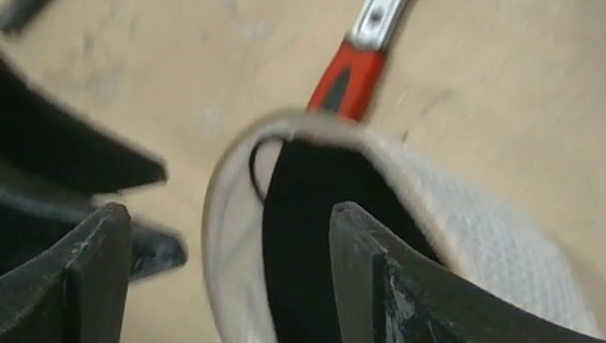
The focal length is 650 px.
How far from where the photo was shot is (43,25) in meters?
0.557

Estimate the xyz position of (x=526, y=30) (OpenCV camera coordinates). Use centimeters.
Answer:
(12.0, -7.7, 36.1)

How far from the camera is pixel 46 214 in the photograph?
0.215 meters

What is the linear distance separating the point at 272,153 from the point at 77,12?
32.1 cm

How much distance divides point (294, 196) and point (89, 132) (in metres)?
0.101

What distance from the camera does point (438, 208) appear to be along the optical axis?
0.265m

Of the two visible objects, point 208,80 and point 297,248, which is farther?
point 208,80

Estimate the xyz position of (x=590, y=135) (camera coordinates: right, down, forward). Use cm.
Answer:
(14.2, -1.8, 33.5)

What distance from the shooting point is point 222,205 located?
0.324 m

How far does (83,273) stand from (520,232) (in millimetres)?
215

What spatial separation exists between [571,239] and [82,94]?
374 mm

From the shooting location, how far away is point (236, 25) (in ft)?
1.488

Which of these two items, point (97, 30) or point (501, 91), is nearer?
point (501, 91)

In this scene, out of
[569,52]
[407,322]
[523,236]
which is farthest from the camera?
[569,52]

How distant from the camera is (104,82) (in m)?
0.503

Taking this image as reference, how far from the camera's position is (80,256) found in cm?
10.4

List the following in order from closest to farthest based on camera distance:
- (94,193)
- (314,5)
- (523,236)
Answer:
(523,236) < (94,193) < (314,5)

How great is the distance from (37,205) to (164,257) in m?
0.058

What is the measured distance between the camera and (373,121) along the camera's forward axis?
39.0cm

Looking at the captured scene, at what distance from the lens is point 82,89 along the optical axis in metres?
0.514

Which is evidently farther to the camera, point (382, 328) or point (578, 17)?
point (578, 17)

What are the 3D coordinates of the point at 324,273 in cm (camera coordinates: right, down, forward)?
(0.9, 4.9, 31.4)

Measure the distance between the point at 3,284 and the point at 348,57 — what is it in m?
0.318
